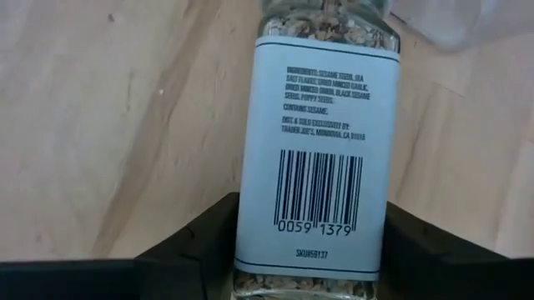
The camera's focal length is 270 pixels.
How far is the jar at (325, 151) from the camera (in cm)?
7.6
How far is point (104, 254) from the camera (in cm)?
9.9
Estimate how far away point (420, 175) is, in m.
0.130
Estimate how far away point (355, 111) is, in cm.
7.6
